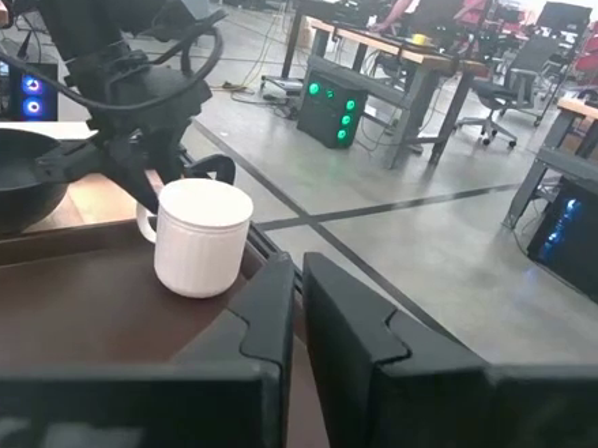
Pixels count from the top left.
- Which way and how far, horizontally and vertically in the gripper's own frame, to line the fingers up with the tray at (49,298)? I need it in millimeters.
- Go 191 millimeters left and 156 millimeters down.
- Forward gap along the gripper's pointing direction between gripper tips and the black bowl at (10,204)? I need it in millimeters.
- That'd be 279 millimeters.
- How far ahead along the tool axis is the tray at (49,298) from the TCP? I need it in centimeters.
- 23.3 centimeters forward.
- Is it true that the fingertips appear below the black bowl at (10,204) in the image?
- Yes.
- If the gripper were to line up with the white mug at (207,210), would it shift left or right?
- left
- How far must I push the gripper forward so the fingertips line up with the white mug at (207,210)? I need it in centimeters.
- 27.0 centimeters or so.
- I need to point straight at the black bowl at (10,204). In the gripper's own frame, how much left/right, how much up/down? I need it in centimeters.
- Go 23.7 centimeters left and 8.6 centimeters down.
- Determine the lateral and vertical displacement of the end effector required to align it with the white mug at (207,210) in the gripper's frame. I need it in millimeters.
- You'd move 55 millimeters left and 88 millimeters down.
